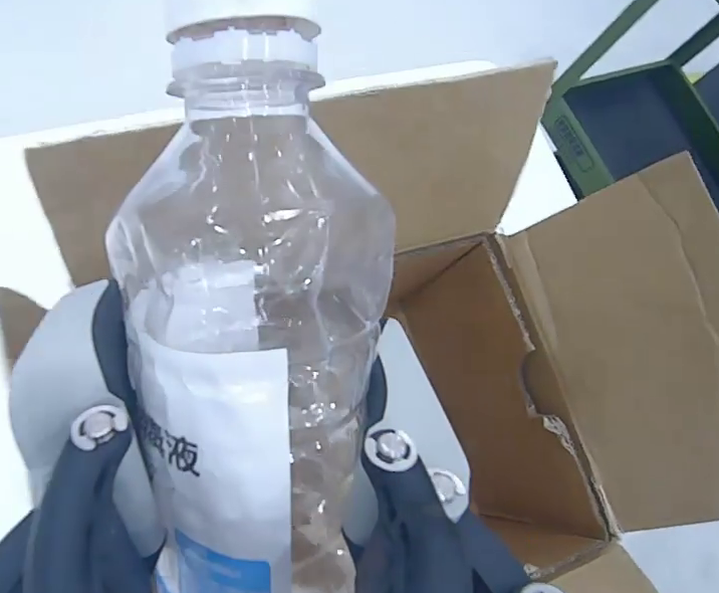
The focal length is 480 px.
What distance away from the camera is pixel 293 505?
9.9 cm

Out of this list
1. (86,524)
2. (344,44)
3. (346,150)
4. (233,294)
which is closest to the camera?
(86,524)

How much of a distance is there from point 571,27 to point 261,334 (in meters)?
2.14

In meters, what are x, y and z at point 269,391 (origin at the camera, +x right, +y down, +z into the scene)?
(-0.016, 0.017, 0.087)

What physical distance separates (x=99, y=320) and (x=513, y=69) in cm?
28.8

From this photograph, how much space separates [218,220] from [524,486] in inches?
15.50

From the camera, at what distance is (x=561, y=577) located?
0.31m

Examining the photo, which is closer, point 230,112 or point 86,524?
point 86,524

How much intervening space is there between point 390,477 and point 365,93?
228mm

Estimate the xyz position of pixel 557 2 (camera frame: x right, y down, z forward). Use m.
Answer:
(0.689, -1.032, 1.880)

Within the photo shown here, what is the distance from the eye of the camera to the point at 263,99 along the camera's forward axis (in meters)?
0.09

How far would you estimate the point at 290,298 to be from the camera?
0.292 ft

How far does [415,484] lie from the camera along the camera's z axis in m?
0.09

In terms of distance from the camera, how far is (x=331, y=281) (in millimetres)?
94

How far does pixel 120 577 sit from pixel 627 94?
121.3 centimetres

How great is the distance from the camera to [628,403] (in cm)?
35.0

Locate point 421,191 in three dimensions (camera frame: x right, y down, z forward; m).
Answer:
(0.039, -0.068, 0.331)

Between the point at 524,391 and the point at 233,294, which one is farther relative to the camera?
the point at 524,391

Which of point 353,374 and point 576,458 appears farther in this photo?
point 576,458

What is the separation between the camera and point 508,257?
38.2 centimetres

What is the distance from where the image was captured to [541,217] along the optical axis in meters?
0.64

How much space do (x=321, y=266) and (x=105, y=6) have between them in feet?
4.99

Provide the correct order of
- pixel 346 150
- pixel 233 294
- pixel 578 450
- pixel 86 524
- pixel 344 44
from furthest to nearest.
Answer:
pixel 344 44 → pixel 578 450 → pixel 346 150 → pixel 233 294 → pixel 86 524
